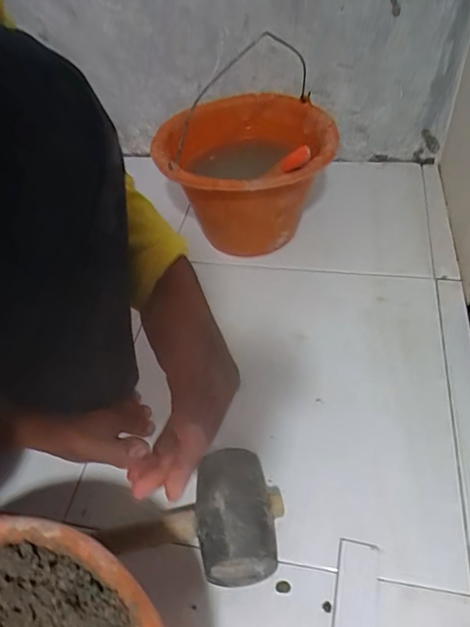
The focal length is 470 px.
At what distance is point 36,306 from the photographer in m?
0.448

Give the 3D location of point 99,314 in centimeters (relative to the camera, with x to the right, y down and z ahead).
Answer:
(-12.2, 0.1, 42.9)

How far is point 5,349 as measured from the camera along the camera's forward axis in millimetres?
483

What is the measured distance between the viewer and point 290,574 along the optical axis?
0.448 meters

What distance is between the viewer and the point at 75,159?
0.322 metres

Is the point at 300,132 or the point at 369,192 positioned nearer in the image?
the point at 300,132

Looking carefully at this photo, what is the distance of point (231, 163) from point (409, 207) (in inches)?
16.98

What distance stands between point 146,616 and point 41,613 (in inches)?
2.66

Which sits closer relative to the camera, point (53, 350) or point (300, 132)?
point (53, 350)

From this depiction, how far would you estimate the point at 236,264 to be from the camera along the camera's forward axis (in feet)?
2.396

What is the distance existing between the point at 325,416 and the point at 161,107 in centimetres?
63.8

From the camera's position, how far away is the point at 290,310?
0.674 meters

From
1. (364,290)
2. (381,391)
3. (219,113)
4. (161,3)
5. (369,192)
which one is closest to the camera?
(381,391)

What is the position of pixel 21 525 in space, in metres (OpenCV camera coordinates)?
(-0.139, 0.138, 0.308)

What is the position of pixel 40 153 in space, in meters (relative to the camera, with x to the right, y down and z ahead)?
(-0.140, -0.116, 0.342)

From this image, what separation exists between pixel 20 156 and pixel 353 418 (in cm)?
44.8

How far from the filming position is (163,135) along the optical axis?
0.688 m

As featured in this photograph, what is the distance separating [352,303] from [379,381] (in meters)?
0.125

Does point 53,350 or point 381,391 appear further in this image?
point 381,391

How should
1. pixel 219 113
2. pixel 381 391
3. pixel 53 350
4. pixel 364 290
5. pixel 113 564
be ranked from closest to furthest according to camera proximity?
pixel 113 564 → pixel 53 350 → pixel 381 391 → pixel 364 290 → pixel 219 113

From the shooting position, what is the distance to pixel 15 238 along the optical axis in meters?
0.410

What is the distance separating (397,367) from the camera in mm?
621

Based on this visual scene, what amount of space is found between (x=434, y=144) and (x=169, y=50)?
532 millimetres
